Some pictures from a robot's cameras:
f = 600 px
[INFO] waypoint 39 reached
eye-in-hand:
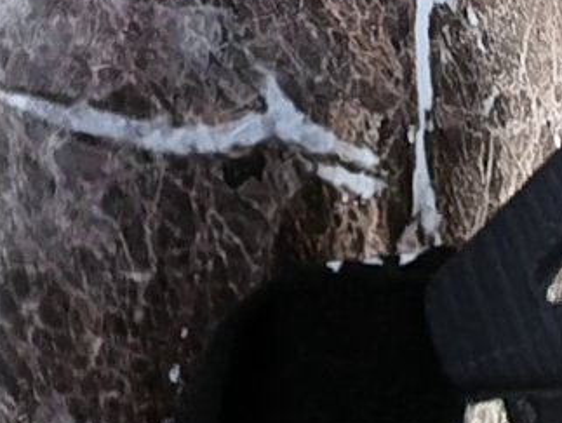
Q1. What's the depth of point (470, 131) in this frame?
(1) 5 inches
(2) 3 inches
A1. 1

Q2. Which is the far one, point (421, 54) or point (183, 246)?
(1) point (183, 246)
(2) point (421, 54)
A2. 2

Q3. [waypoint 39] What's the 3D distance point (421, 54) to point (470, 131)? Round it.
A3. 1 inch

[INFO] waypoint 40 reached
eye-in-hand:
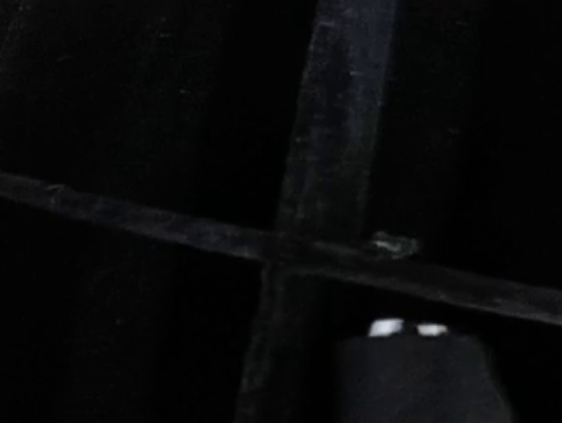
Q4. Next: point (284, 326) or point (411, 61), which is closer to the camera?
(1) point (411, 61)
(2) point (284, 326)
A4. 2

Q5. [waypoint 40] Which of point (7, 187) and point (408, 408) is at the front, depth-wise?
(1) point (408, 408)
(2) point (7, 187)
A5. 1

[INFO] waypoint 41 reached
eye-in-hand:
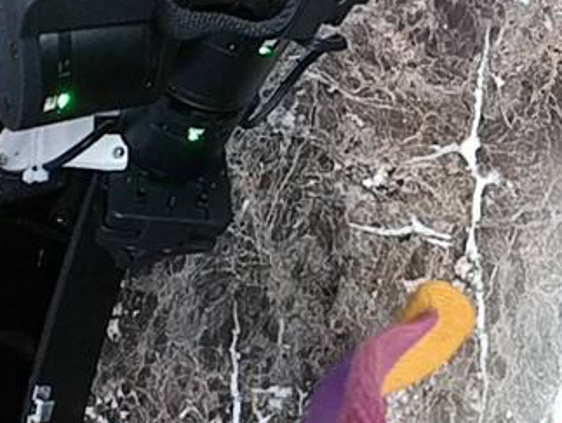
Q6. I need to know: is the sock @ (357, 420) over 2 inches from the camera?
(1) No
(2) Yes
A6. 2

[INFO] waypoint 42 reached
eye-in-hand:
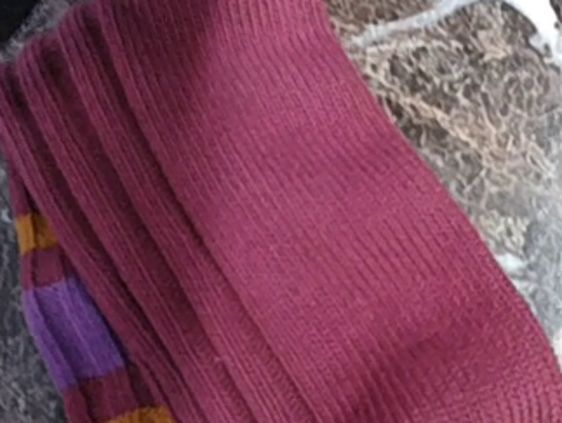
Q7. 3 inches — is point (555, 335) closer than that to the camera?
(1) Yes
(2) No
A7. 2

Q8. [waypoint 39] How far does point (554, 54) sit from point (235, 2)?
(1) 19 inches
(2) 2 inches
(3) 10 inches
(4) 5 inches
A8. 4

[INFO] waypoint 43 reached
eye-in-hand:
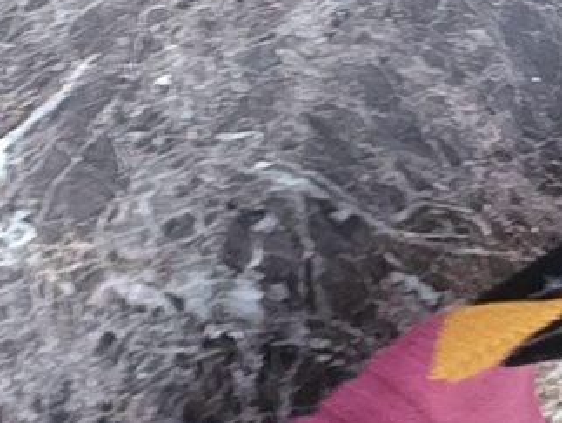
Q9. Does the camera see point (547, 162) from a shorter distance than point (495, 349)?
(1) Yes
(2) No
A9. 2

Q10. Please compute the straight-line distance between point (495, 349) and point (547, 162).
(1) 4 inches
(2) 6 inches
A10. 1

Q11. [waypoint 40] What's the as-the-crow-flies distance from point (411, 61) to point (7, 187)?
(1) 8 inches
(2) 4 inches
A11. 2

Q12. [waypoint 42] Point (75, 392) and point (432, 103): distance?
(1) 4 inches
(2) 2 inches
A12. 1

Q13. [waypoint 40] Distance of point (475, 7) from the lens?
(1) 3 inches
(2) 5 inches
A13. 2

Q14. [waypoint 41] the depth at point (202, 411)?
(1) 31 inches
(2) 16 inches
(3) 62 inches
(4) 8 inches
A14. 2

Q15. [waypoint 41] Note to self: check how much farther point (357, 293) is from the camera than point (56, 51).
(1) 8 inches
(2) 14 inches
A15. 1

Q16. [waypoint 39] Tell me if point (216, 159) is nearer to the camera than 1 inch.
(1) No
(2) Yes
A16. 1

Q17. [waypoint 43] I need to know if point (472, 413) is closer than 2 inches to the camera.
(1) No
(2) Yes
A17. 1

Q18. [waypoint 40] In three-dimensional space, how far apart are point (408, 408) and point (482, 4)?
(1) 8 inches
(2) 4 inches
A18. 2

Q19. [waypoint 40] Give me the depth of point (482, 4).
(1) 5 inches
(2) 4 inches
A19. 1

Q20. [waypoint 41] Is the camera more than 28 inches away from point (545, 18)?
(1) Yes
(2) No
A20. 2

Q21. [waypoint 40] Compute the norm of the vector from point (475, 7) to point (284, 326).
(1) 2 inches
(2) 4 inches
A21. 2

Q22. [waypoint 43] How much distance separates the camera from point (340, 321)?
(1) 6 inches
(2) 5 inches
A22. 1

